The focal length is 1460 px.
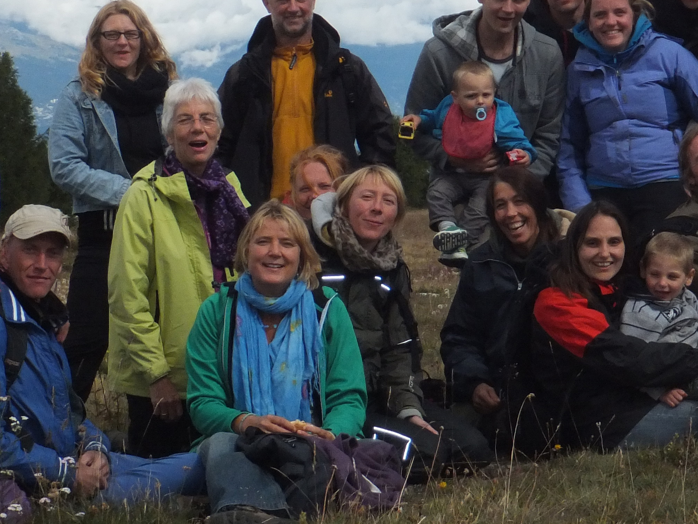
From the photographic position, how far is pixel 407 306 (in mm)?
8136

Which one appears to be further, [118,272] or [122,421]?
[122,421]

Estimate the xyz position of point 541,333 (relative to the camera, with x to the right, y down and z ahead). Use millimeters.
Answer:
(1048, 388, 7951)

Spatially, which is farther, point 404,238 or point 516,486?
point 404,238

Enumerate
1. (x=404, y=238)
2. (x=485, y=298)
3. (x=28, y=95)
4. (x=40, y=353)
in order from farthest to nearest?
(x=28, y=95) → (x=404, y=238) → (x=485, y=298) → (x=40, y=353)

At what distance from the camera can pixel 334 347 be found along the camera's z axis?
7376 mm

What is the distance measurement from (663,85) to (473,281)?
1666 millimetres

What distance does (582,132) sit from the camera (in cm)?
892

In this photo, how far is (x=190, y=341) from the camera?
7238mm

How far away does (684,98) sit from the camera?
28.2ft

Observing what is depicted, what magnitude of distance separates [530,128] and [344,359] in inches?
92.1

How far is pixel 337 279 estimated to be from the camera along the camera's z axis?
26.0 feet

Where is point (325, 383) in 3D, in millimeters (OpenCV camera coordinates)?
(-115, 604, 7332)

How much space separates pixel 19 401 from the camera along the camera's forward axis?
671 centimetres

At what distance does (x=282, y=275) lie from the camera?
7.13 metres

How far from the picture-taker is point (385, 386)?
7.94 metres

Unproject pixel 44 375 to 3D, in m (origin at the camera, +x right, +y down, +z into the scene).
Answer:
(-1.41, 0.52, 6.83)

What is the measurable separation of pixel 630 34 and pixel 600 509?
3263 millimetres

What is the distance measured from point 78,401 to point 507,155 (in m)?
2.99

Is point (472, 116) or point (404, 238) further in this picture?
point (404, 238)

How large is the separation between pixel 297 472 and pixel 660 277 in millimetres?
2309

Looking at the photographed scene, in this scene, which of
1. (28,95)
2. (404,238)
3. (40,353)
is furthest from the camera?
(28,95)

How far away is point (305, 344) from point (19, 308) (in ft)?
4.60
